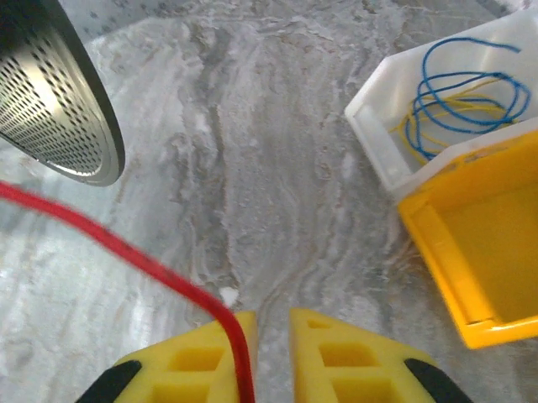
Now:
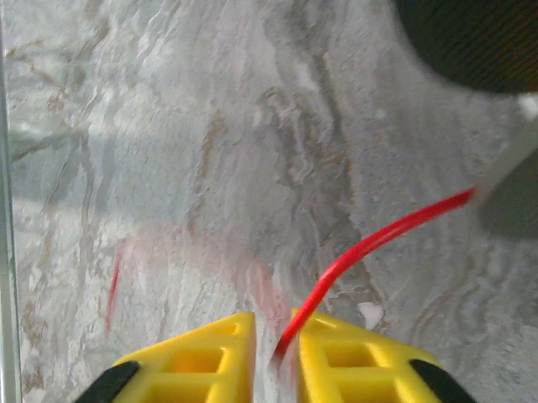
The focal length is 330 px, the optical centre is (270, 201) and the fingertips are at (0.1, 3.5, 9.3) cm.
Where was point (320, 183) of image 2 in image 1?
[202, 197]
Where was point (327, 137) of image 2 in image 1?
[212, 163]
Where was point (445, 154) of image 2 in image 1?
[300, 166]
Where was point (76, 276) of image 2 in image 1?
[13, 284]
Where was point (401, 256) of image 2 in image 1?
[258, 248]
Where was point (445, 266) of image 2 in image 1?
[293, 253]
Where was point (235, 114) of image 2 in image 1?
[148, 154]
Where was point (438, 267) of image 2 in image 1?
[287, 254]
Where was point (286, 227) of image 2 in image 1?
[172, 233]
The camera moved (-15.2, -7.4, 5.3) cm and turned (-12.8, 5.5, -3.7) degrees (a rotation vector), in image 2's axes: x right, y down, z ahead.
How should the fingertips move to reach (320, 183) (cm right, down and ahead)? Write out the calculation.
Match in image 1: (202, 197)
Lens distortion: small
With the camera's turn undone = (202, 197) rotated by (12.8, -5.5, 3.7) degrees = (168, 115)
Disparity in x = 168 - 320 = -152 px
Pixels from centre = 168 - 270 = -102 px
Depth = (focal length · move right - pixels from centre · move ahead) / disparity = (330 · (-15.2) - (-102) · 5.3) / (-152) = (-5016 - (-540.6)) / (-152) = -4475.4 / (-152) = 29.4 cm
Right of the camera = (x - centre x) · depth / focal length = (320 - 270) · 29.4 / 330 = 4.5 cm
Down from the camera = (y - centre y) · depth / focal length = (183 - 201) · 29.4 / 330 = -1.6 cm
From the fingertips = (right, down, depth) - fingertips = (4.5, -1.6, 29.4) - (0.1, 3.5, 9.3) = (4.4, -5.1, 20.1) cm
Is that point where the fingertips would close? no
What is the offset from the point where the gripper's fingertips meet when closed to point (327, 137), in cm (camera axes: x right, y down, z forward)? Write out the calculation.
Match in image 1: (212, 163)
Lens distortion: small
With the camera's turn undone = (212, 163) rotated by (12.8, -5.5, 3.7) degrees = (180, 78)
Disparity in x = 180 - 327 = -147 px
Pixels from centre = 180 - 270 = -90 px
Depth = (focal length · move right - pixels from centre · move ahead) / disparity = (330 · (-15.2) - (-90) · 5.3) / (-147) = (-5016 - (-477)) / (-147) = -4539 / (-147) = 30.9 cm
Right of the camera = (x - centre x) · depth / focal length = (327 - 270) · 30.9 / 330 = 5.3 cm
Down from the camera = (y - centre y) · depth / focal length = (137 - 201) · 30.9 / 330 = -6.0 cm
From the fingertips = (right, down, depth) - fingertips = (5.3, -6.0, 30.9) - (0.1, 3.5, 9.3) = (5.2, -9.5, 21.6) cm
Is that point where the fingertips would close? no
